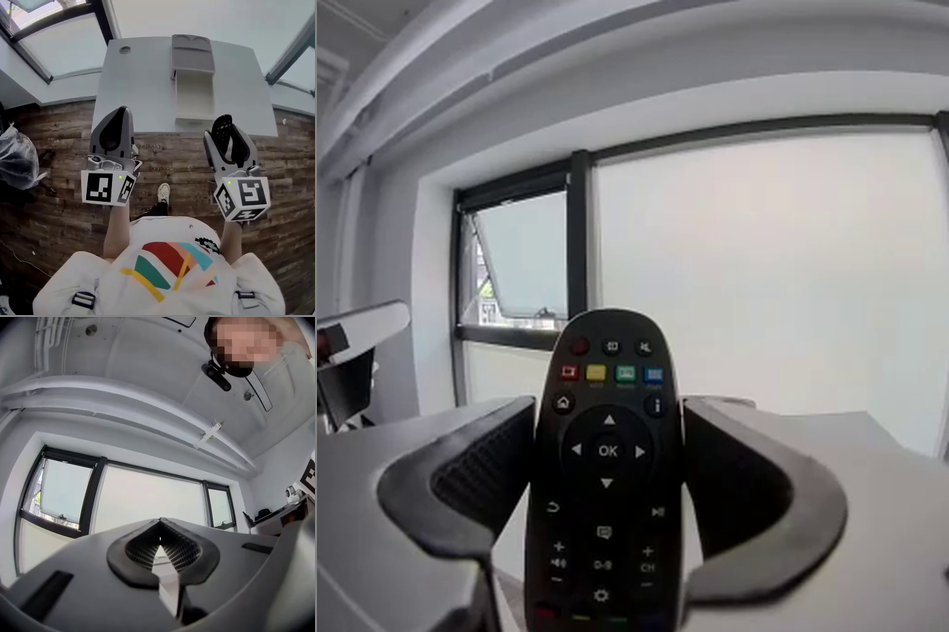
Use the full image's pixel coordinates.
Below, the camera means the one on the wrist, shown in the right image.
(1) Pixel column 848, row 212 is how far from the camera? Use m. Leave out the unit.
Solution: 0.862
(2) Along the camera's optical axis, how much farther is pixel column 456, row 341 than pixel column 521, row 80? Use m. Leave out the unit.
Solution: 0.626
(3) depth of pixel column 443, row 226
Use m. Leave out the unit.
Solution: 1.320
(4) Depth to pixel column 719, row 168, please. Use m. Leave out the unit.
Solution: 0.994
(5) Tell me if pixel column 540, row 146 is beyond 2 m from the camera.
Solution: no
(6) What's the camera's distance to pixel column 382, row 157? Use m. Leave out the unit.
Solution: 1.148
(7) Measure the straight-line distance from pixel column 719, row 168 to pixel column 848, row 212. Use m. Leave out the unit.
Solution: 0.532
